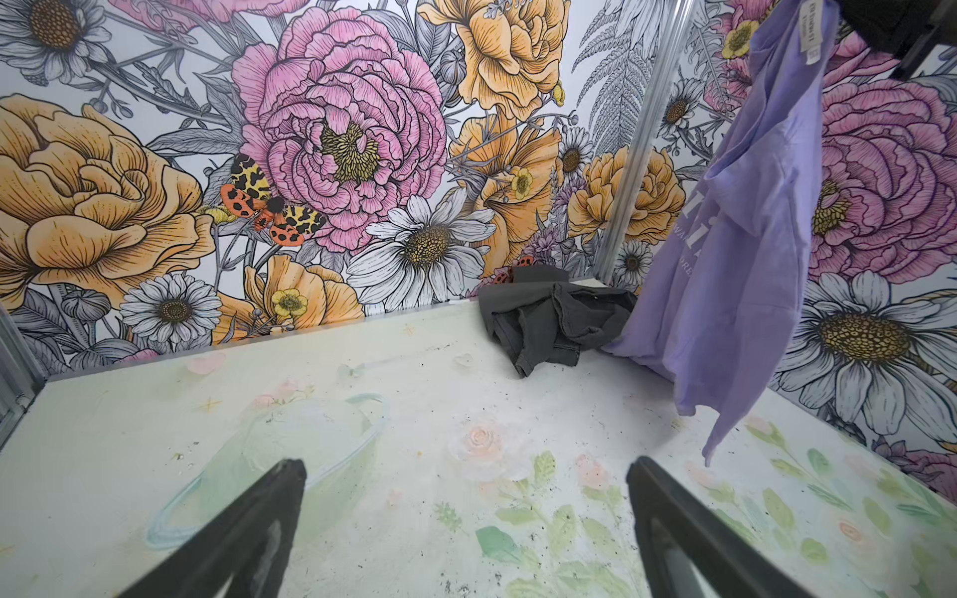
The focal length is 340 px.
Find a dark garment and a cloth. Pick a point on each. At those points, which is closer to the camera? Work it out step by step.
Dark garment: pixel (550, 318), depth ≈ 64.4 cm
Cloth: pixel (713, 322), depth ≈ 41.9 cm
Comparison: 41.9 < 64.4
Answer: cloth
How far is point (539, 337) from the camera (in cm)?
61.9
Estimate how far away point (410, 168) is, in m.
0.637
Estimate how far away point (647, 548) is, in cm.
8.8
